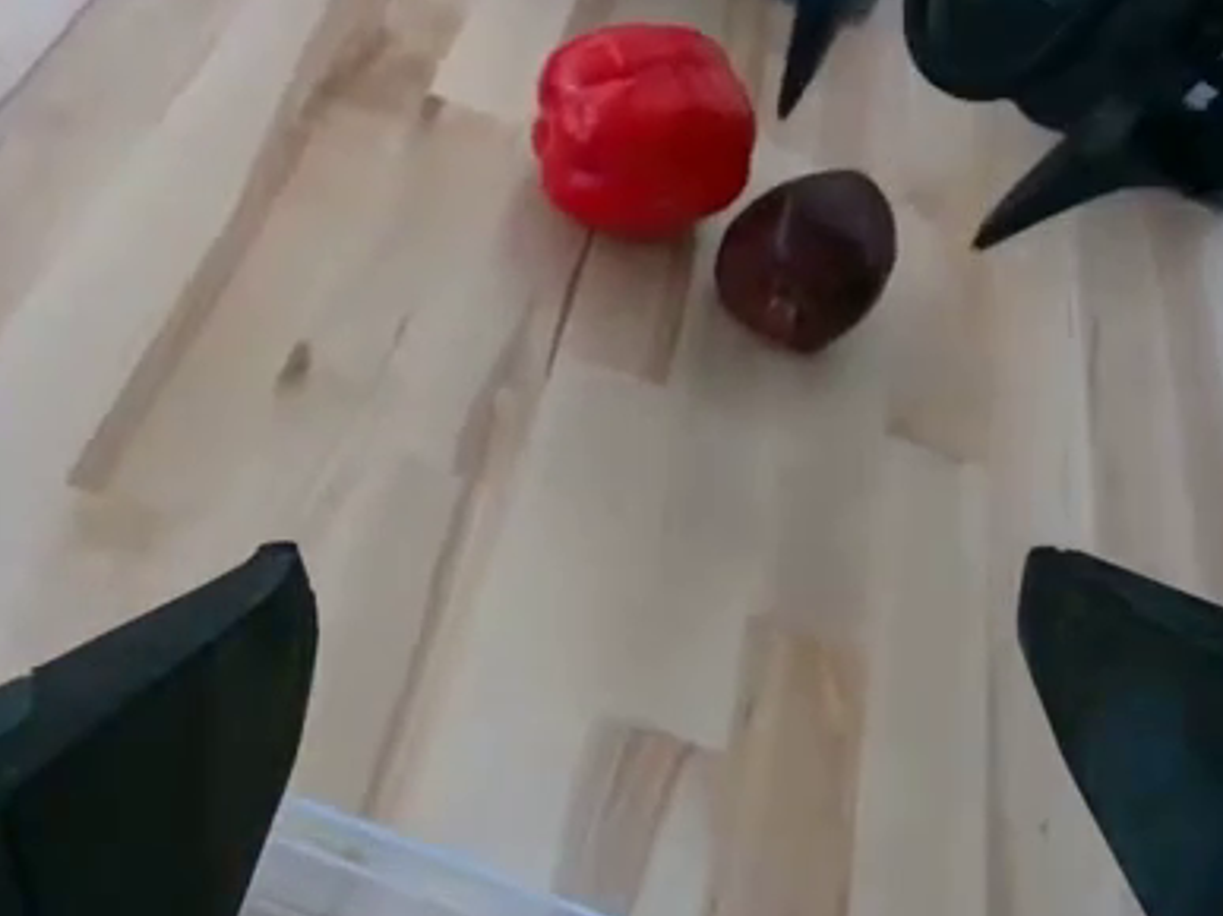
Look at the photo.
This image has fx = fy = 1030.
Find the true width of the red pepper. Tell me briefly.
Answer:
The red pepper: about 8.5 cm.
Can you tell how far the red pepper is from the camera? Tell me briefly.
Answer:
Somewhere near 37.6 cm.
